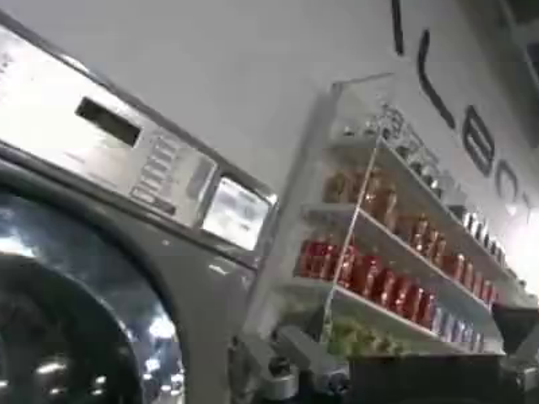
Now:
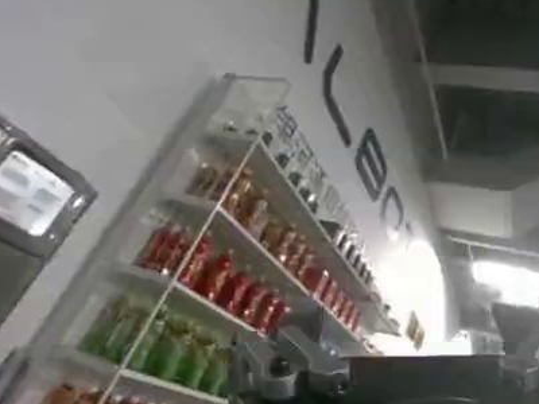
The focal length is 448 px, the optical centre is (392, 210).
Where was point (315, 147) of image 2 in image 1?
[423, 135]
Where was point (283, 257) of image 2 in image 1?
[420, 248]
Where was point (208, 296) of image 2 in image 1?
[363, 295]
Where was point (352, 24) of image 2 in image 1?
[434, 5]
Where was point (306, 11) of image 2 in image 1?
[390, 4]
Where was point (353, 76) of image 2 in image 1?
[446, 55]
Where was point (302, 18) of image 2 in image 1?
[387, 11]
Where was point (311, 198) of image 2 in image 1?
[434, 185]
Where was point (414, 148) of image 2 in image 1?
[516, 116]
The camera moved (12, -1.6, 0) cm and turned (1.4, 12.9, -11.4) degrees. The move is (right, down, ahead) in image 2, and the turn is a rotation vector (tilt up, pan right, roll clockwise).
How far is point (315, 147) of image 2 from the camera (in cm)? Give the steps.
In image 1: (423, 135)
Lens distortion: small
With the camera's turn undone = (423, 135) rotated by (-1.4, -12.9, 11.4) degrees = (336, 143)
Shift in x = 336 − 315 = 21 px
Pixels from centre = 336 − 392 = -56 px
Depth = (focal length × move right − pixels from centre × move ahead) ÷ shift = (448 × 12 − (-56) × 0) ÷ 21 = (5376 − 0) ÷ 21 = 5376 ÷ 21 = 256.0 cm
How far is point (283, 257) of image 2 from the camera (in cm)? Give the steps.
In image 1: (420, 248)
Lens distortion: small
With the camera's turn undone = (420, 248) rotated by (-1.4, -12.9, 11.4) degrees = (310, 254)
Shift in x = 310 − 283 = 27 px
Pixels from centre = 310 − 392 = -82 px
Depth = (focal length × move right − pixels from centre × move ahead) ÷ shift = (448 × 12 − (-82) × 0) ÷ 27 = (5376 − 0) ÷ 27 = 5376 ÷ 27 = 199.1 cm
